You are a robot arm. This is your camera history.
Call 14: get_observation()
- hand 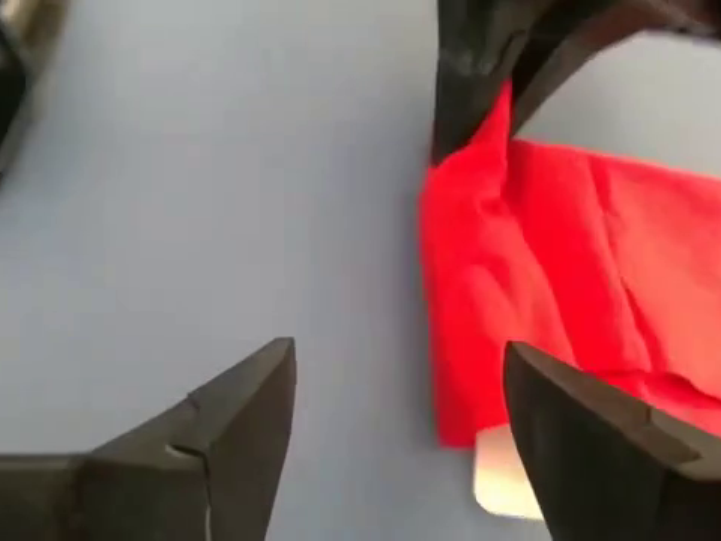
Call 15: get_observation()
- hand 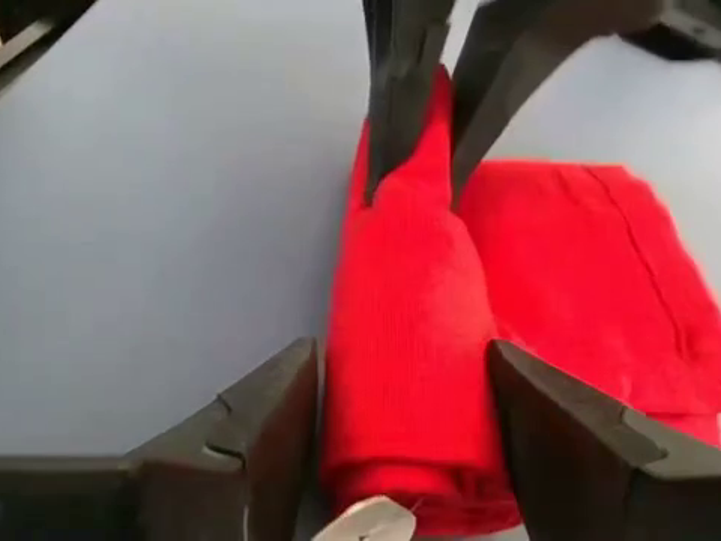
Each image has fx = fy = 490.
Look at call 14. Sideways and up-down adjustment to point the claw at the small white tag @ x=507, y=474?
Move the gripper 36 mm to the right and 55 mm down.
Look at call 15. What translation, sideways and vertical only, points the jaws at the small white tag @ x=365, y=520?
9 mm to the left and 12 mm down in the tool frame.
